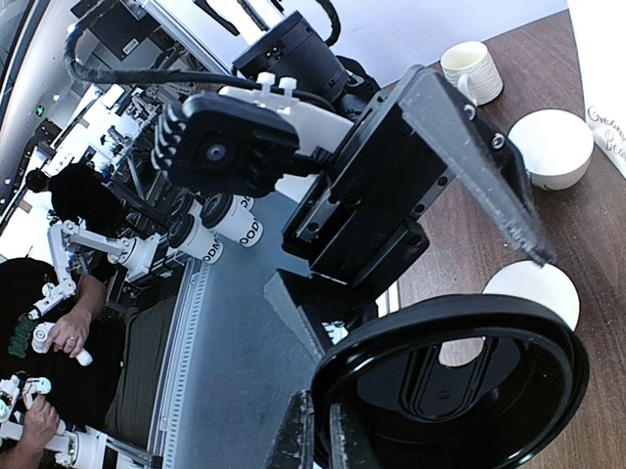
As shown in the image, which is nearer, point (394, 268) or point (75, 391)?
point (394, 268)

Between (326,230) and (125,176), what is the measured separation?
365.9 cm

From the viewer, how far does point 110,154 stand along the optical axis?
3.071 metres

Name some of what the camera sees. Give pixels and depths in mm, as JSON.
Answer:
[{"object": "cream mug", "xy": [469, 69], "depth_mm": 462}]

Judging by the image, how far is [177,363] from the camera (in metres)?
0.649

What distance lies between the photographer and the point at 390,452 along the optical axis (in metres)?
0.101

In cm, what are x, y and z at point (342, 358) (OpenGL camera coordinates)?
(0.6, -3.0, -7.5)

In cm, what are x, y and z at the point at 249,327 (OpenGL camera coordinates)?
(-12.2, -17.2, -57.4)

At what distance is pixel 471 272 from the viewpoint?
0.386 metres

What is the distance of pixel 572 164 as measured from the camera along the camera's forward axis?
30.6 cm

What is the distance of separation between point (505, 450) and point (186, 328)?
2.373 ft

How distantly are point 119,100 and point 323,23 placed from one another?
3739mm

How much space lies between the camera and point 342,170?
0.146 metres

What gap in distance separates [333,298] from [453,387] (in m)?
0.083

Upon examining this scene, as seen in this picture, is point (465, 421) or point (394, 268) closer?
point (465, 421)

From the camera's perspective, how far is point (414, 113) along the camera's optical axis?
0.115 m

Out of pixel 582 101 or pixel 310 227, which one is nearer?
pixel 310 227

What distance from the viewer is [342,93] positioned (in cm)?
20.2
